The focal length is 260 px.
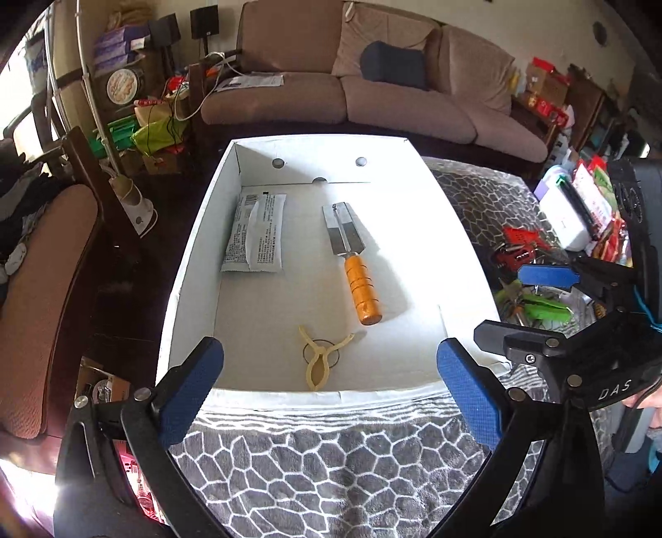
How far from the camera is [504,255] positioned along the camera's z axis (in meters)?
0.393

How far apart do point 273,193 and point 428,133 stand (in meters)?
0.868

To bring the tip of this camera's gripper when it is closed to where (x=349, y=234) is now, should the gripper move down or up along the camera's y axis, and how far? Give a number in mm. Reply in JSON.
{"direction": "up", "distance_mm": 84}

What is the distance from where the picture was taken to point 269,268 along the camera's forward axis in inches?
12.95

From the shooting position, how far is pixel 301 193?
44.4 centimetres

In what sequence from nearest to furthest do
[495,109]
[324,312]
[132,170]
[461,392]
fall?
[461,392] < [324,312] < [132,170] < [495,109]

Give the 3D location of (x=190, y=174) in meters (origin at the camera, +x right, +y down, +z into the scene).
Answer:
(-0.709, -0.471, 1.105)

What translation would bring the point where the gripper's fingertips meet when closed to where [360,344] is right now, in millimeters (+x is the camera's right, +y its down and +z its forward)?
(38, 58, 164)

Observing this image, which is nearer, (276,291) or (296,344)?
(296,344)

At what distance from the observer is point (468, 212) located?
474 mm

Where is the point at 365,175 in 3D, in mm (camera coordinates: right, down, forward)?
(69, -171, 455)

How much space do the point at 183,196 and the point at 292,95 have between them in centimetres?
65.9

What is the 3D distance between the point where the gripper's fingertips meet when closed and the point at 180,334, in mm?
153

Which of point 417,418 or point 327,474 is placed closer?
point 327,474

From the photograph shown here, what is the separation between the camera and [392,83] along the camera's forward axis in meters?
1.024

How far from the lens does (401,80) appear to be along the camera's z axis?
1.020 metres

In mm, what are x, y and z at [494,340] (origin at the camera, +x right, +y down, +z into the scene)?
(89, 40, 112)

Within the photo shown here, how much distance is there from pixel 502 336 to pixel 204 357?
0.142 m

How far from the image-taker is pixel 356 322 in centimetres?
31.2

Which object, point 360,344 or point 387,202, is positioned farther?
point 387,202

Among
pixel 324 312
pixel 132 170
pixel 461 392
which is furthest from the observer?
pixel 132 170

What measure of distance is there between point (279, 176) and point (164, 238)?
716 mm

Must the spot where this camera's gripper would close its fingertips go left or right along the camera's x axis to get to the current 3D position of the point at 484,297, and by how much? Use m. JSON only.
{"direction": "right", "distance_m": 0.161}

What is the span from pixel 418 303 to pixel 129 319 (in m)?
0.870

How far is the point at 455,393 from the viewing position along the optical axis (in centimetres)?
8.5

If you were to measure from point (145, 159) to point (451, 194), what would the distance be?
4.607 ft

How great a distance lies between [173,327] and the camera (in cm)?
18.7
